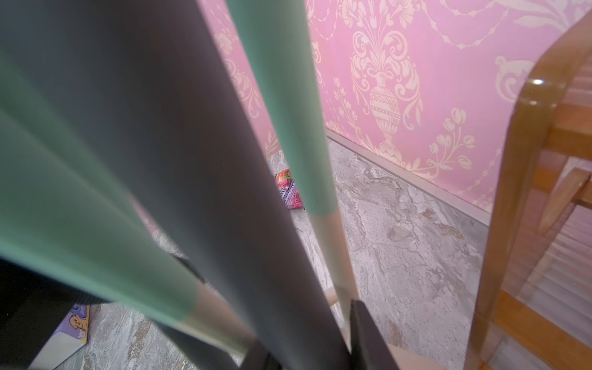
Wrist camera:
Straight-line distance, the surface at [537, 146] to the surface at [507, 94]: 262 mm.
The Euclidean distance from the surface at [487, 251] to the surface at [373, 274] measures 261 mm.
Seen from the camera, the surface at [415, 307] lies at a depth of 318 mm.
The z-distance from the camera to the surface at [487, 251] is 123 mm.
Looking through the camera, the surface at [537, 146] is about 76 mm away.
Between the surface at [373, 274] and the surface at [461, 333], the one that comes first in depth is the surface at [461, 333].
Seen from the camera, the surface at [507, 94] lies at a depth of 264 mm.
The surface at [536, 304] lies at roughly 269 mm from the camera.
